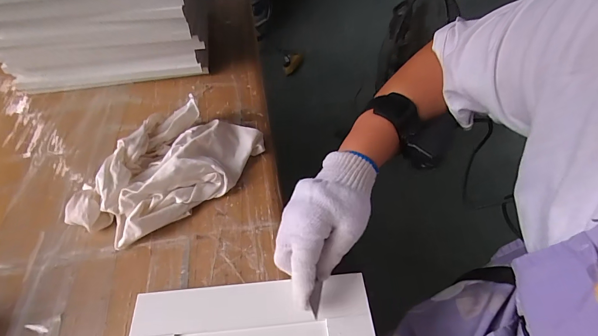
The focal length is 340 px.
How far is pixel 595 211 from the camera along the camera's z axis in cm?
22.9

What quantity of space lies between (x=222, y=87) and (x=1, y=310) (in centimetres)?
39.8

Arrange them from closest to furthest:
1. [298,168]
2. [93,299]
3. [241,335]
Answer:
1. [241,335]
2. [93,299]
3. [298,168]

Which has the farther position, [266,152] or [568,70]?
[266,152]

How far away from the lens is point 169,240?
378 millimetres

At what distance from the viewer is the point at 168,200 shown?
38.4 centimetres

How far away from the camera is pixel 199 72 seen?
577 mm

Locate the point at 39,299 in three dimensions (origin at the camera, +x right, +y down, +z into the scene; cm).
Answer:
(-25.9, 13.1, 33.6)

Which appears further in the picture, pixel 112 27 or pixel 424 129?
pixel 112 27

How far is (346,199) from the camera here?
11.83 inches

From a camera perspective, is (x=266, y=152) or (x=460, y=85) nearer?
(x=460, y=85)

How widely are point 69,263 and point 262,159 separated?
0.803 ft

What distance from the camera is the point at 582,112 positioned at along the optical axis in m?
0.231

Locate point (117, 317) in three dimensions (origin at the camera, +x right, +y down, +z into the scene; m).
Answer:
(-0.175, 0.145, 0.325)

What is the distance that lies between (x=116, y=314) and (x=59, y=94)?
426mm

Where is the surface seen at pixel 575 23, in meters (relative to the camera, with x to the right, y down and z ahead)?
(0.188, -0.099, 0.229)

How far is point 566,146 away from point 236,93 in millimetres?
443

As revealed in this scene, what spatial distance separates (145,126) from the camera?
0.421 metres

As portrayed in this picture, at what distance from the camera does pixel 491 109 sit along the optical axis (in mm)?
314

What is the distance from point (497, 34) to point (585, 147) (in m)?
0.130

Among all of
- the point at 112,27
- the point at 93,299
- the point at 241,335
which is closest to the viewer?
the point at 241,335

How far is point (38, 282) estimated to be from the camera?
0.349 meters

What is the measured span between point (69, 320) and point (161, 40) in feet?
1.286
